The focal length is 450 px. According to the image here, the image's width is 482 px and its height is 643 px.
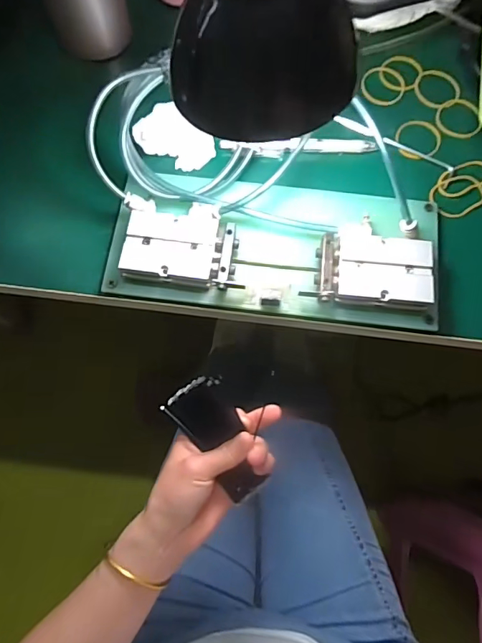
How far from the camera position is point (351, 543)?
1.703ft

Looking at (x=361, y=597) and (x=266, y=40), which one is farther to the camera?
(x=361, y=597)

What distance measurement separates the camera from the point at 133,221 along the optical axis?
1.244 ft

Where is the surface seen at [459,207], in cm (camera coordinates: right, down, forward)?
(19.9, -10.4, 41.3)

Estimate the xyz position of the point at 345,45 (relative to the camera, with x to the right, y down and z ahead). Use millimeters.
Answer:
(57, -151, 249)

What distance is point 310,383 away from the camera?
1.095 meters

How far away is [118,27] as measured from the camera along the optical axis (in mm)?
457

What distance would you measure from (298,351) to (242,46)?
2.953ft

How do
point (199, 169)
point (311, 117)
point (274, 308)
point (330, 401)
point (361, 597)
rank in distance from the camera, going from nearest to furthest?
point (311, 117), point (274, 308), point (199, 169), point (361, 597), point (330, 401)

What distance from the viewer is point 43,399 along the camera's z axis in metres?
0.924

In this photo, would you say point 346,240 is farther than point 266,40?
Yes

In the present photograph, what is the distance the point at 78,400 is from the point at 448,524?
74.9 centimetres

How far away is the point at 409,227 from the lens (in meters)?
0.365

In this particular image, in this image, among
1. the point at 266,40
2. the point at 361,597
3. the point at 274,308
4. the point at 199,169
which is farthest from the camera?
the point at 361,597

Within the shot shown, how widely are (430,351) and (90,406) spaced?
67.9cm

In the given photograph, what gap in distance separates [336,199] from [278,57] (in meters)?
0.173

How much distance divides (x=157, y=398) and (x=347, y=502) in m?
0.586

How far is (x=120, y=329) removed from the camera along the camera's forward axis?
978 millimetres

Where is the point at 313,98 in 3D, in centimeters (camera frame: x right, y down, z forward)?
(4.1, -12.6, 25.6)

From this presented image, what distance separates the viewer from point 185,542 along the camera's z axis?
0.346 metres

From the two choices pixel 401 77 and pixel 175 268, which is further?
pixel 401 77

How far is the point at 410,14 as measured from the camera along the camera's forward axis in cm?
46.6

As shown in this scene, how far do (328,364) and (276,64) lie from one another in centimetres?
90.3
